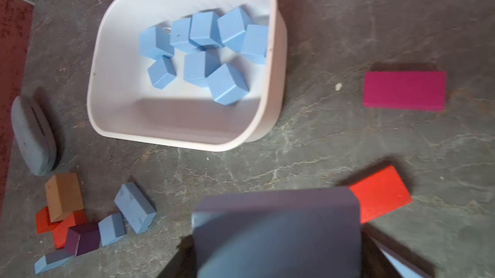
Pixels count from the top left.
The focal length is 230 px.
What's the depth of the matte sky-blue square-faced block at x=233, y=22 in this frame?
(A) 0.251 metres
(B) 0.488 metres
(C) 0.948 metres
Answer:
(A) 0.251 metres
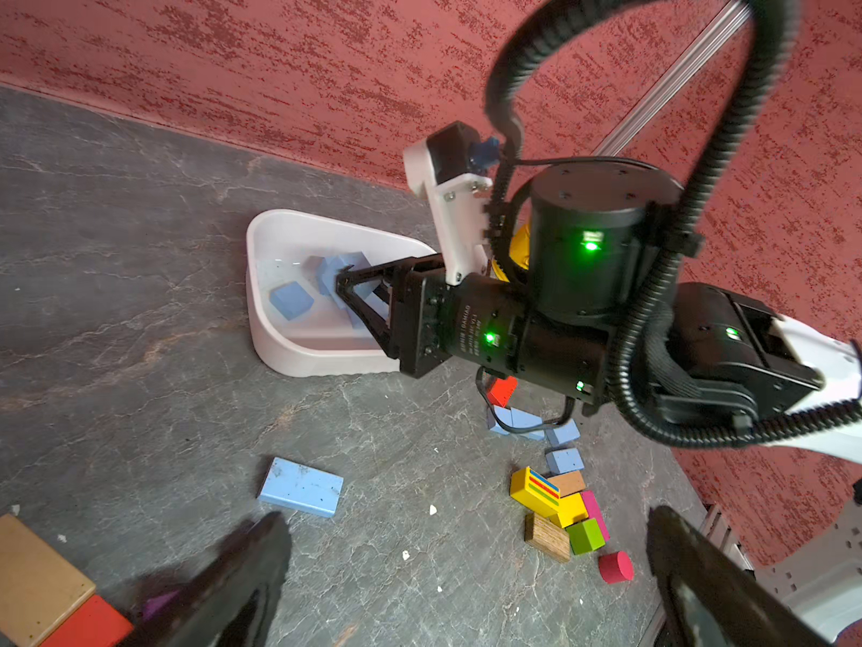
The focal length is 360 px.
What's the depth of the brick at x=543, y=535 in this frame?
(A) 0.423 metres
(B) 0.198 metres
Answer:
(A) 0.423 metres
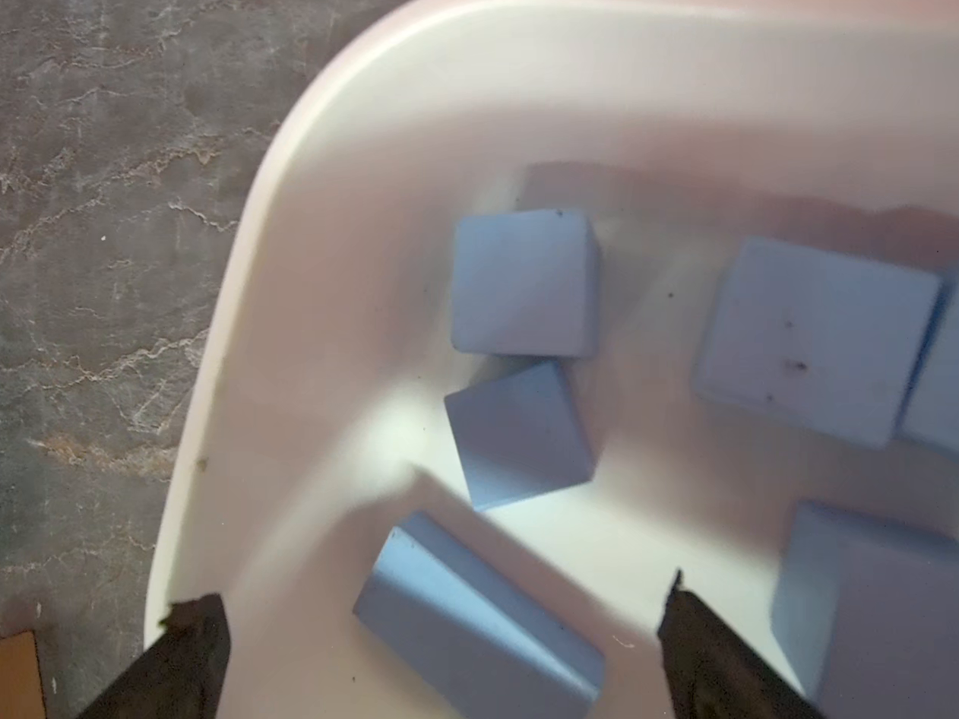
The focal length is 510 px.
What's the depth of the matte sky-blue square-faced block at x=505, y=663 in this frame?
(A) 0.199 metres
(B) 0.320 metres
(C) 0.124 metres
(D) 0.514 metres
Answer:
(C) 0.124 metres
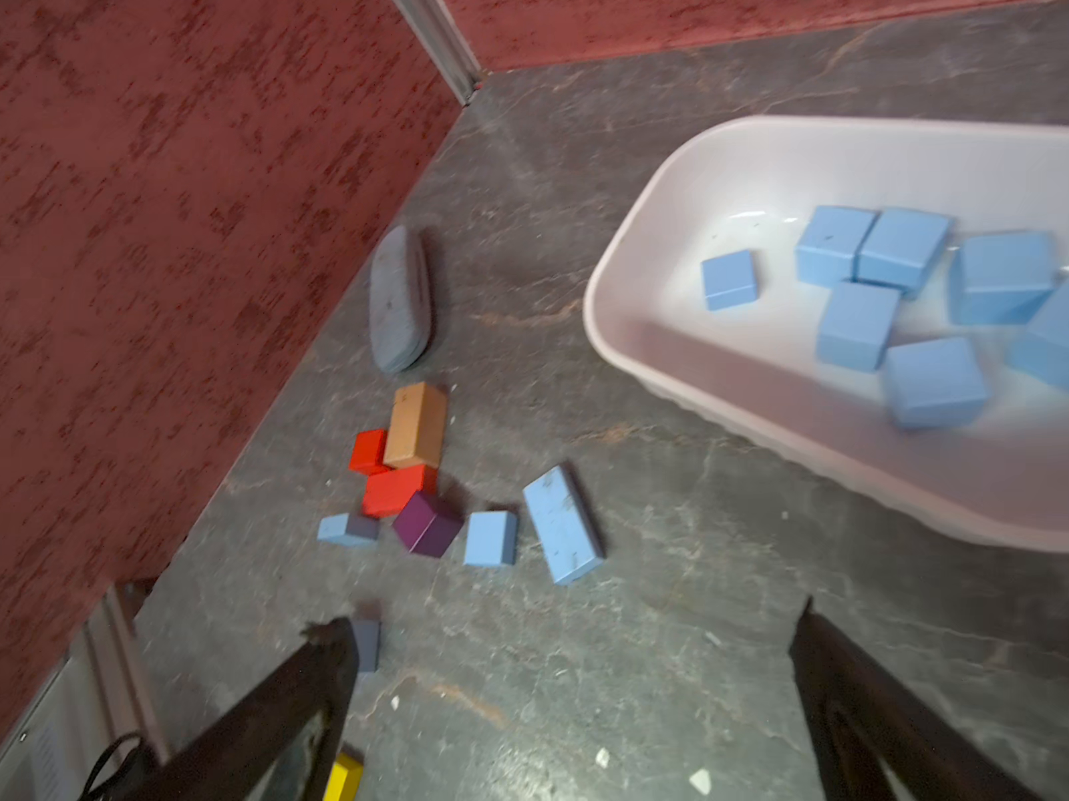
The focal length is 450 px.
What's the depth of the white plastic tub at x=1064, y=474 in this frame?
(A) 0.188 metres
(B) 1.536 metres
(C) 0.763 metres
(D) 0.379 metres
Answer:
(A) 0.188 metres
